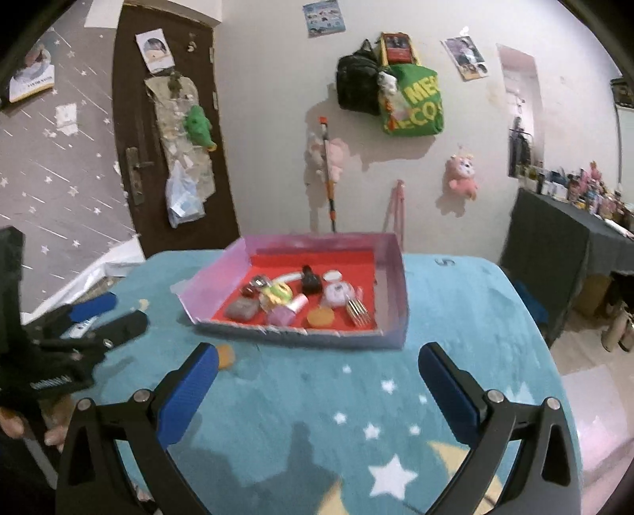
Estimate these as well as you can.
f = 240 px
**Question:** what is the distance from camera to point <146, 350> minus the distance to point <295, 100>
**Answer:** About -0.792 m

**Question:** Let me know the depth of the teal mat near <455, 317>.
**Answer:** About 0.314 m

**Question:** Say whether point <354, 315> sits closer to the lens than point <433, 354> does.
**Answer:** No

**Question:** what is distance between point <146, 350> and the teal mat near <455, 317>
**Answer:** About 0.488 m

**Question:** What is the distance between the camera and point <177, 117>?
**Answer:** About 0.873 m

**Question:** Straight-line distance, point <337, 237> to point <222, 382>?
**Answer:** About 0.319 m

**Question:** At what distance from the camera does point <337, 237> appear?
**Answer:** About 0.455 m

